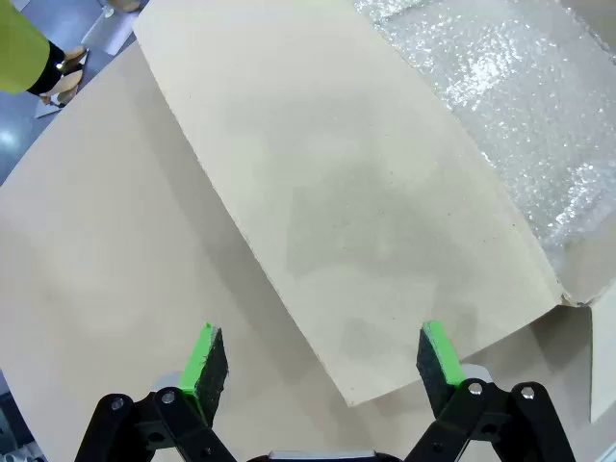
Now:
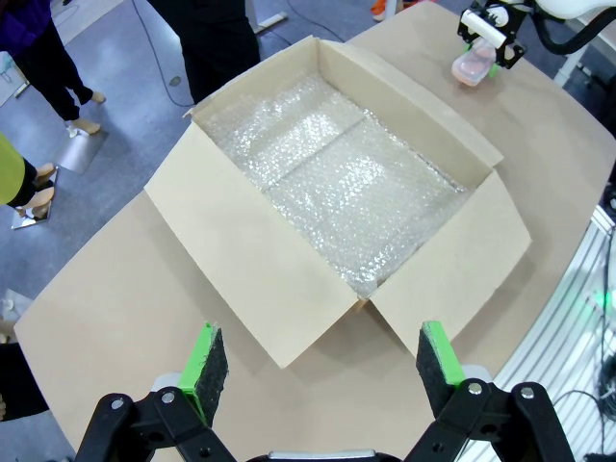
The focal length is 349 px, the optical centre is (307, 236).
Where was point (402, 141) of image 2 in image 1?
[577, 18]
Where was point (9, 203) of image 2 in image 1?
[29, 90]
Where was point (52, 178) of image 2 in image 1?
[82, 61]
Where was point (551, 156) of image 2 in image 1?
out of view
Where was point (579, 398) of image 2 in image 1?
out of view
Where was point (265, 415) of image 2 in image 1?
[300, 446]
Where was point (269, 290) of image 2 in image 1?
[351, 236]
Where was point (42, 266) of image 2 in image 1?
hidden
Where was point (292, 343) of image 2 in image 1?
[385, 362]
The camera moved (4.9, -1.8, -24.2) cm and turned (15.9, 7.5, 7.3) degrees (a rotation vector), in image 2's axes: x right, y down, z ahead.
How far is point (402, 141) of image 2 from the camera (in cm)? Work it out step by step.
Same point in image 1: (577, 18)
Lens distortion: too large to triangulate
Depth ≈ 54.4 cm
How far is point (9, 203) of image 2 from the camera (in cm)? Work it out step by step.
Same point in image 1: (29, 90)
Lens distortion: too large to triangulate
Depth ≈ 131.1 cm
